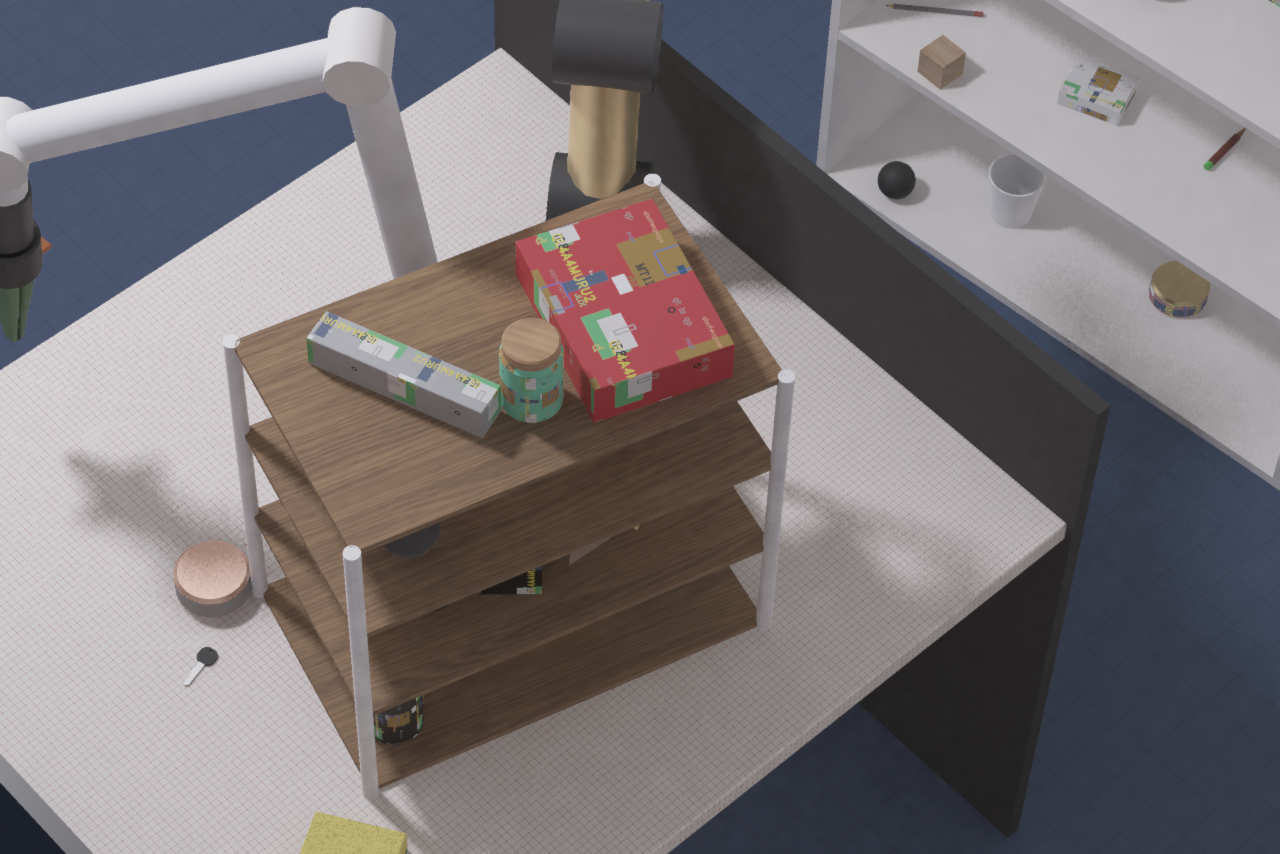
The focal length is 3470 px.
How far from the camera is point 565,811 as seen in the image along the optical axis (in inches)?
146.03

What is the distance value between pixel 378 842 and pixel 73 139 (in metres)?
0.798

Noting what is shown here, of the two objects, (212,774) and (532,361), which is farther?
(212,774)

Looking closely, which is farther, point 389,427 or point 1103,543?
point 1103,543

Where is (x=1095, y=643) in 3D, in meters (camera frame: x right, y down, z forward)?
(0.616, 0.293, 4.689)

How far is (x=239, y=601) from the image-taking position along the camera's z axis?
12.603 feet

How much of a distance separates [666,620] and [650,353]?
0.500 metres

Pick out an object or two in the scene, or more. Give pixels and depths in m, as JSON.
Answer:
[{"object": "jar", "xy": [531, 370], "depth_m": 3.382}]

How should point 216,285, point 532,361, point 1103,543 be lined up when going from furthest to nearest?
point 1103,543 → point 216,285 → point 532,361

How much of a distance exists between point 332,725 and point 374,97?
71.9 cm

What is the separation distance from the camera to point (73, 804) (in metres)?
3.701

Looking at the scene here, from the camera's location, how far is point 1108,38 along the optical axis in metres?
4.503

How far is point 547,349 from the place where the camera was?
11.101 ft

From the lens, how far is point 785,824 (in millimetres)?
4510

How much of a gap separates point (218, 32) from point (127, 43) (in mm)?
140

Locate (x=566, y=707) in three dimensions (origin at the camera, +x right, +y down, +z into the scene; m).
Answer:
(-0.080, 0.306, 3.785)

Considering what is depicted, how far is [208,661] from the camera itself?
3.808 m

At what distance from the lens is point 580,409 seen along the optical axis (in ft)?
11.366
